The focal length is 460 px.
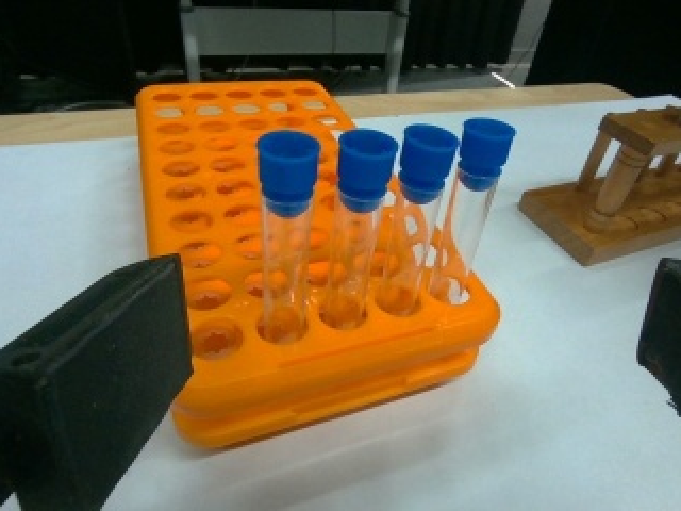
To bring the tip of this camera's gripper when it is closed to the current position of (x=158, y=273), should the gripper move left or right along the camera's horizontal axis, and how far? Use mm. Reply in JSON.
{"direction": "left", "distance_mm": 48}

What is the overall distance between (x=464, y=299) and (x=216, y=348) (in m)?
0.096

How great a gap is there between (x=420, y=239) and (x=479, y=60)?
2.639 m

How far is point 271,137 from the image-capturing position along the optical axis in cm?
12.2

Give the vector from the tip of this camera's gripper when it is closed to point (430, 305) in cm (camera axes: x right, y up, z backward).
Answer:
(1.7, -1.3, -6.3)

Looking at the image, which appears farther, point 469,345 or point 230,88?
point 230,88

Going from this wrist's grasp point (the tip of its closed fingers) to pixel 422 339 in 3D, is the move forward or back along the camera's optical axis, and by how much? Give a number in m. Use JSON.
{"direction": "forward", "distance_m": 0.054}

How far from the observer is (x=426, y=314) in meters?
0.171

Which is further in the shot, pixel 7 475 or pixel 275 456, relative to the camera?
pixel 275 456

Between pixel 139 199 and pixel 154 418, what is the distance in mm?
245

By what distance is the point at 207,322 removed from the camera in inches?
6.31

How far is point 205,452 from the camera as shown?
0.575 ft

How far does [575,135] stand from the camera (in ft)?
1.433

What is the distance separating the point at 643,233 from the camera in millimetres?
289

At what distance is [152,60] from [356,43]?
888 mm

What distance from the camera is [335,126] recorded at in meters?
0.286

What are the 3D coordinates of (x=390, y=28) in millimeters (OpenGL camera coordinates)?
(188, 842, -1697)

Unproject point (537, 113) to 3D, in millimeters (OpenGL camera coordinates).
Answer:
(206, 148, -468)

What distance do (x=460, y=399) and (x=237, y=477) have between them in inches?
3.83

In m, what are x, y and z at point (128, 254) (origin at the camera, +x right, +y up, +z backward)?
(-0.113, 0.001, -0.255)

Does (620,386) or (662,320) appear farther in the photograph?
(620,386)

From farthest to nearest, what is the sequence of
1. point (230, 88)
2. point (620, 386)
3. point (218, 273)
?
1. point (230, 88)
2. point (620, 386)
3. point (218, 273)

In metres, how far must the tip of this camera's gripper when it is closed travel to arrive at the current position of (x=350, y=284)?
0.045

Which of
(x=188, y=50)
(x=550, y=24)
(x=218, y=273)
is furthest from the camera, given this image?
(x=188, y=50)

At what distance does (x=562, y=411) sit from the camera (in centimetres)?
19.9

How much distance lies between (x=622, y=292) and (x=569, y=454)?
12.4cm

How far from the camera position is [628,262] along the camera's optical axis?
0.941 feet
